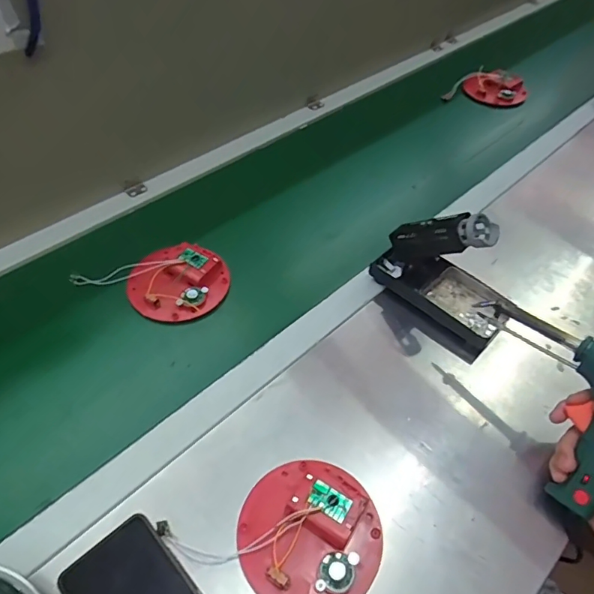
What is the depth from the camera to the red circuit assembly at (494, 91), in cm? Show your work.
Edges: (463, 81), (527, 96)
Real span across the line of sight ≈ 12.8 cm
Span in pixels = sqrt((527 - 463)^2 + (96 - 81)^2) = 66 px
Focal length ≈ 480 px
Distance from the camera = focal length * real span / span in pixels = 480 * 12.8 / 66 = 93.1 cm
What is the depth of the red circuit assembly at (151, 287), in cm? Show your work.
Edges: (70, 278), (230, 282)
Real span across the line of sight ≈ 20.0 cm
Span in pixels = sqrt((230 - 70)^2 + (282 - 278)^2) = 160 px
Distance from the camera = focal length * real span / span in pixels = 480 * 20.0 / 160 = 60.0 cm
